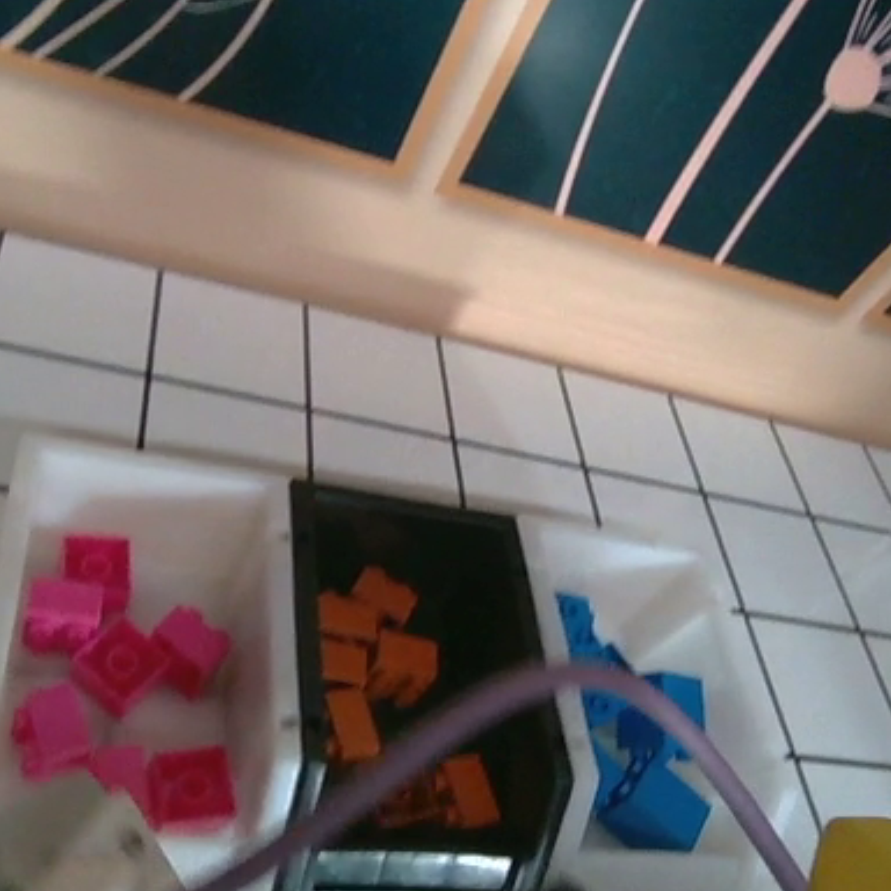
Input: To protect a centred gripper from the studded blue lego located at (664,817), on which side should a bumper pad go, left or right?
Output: right
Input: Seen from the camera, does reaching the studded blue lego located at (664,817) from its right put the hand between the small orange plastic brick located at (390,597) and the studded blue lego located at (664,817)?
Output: no
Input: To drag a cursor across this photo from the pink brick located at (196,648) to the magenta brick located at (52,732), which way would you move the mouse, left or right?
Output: left
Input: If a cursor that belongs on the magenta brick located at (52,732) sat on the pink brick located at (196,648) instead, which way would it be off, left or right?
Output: right
